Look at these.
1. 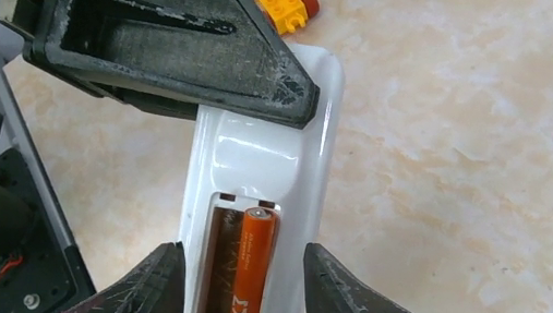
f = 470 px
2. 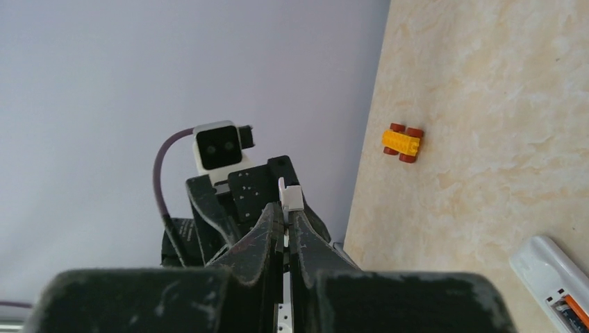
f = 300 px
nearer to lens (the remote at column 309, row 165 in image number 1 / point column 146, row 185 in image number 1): The remote at column 309, row 165 in image number 1
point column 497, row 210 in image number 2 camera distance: 36.2 cm
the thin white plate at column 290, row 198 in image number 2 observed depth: 14.3 cm
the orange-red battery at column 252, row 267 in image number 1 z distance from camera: 15.0 cm
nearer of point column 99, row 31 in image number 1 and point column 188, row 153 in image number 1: Point column 99, row 31 in image number 1
